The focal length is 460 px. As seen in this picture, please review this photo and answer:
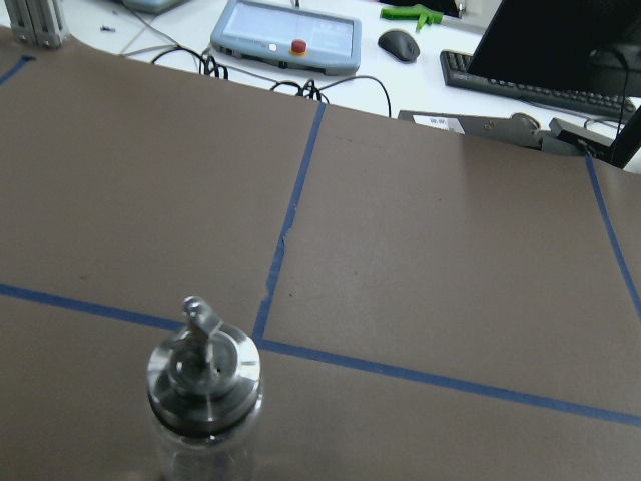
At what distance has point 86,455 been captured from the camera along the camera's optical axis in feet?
1.073

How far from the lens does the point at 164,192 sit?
1.655 feet

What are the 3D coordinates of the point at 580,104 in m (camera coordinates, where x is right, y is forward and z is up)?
(0.556, 0.993, 0.288)

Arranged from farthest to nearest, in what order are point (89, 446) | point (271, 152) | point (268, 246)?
point (271, 152), point (268, 246), point (89, 446)

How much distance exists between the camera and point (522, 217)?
0.580 m

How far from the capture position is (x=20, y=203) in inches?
18.14

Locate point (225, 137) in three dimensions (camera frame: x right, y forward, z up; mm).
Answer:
(-120, 582, 127)

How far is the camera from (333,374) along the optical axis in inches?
15.73

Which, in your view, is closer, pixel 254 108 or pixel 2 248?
pixel 2 248

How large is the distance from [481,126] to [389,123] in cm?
19.6

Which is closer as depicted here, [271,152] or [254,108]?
[271,152]

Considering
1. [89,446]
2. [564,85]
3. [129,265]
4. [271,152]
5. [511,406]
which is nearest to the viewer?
[89,446]

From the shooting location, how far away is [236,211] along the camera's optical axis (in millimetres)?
504

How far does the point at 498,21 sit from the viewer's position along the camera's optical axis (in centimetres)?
65.8

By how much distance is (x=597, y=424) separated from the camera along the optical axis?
1.350ft

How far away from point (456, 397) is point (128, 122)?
481 mm

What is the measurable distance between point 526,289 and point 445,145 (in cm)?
24.3

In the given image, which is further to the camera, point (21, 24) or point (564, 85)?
point (564, 85)

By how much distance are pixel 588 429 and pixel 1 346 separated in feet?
1.632

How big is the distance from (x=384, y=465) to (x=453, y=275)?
216mm

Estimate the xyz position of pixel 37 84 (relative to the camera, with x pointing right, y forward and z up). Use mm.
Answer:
(-361, 586, 196)

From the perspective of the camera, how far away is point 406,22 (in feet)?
3.788

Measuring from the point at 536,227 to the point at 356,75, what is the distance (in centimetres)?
51.9
